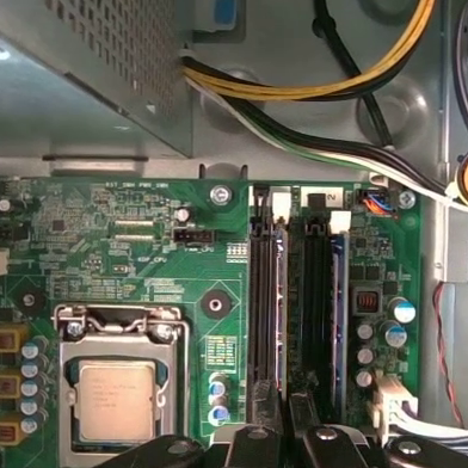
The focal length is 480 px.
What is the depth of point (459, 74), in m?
0.130
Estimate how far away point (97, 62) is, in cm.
8.5
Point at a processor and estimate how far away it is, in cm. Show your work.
Position in the image: (116, 382)
Edges: (115, 361), (115, 443)
Apparent size = 443 - 361 = 82 px
Actual size ~ 3.3 cm
Depth = focal length * actual size / apparent size = 480 * 3.3 / 82 = 19.3 cm
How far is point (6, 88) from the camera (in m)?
0.080
